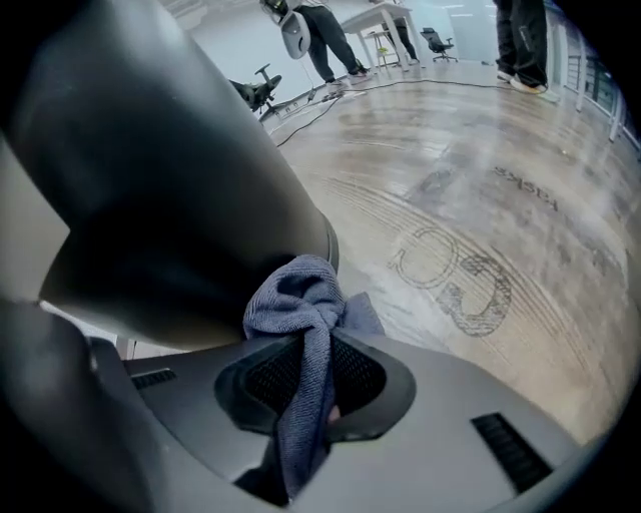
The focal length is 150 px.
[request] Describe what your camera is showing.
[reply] A bunched blue-grey cloth sits at a dark opening in a grey surface beside a large dark cylindrical part, with a patterned wood-look floor, people's legs, a white table and chairs beyond.
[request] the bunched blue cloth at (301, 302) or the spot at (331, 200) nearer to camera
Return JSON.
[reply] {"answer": "bunched blue cloth at (301, 302)"}
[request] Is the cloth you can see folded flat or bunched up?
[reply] Bunched up
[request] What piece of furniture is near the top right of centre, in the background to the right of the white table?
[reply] A dark office chair
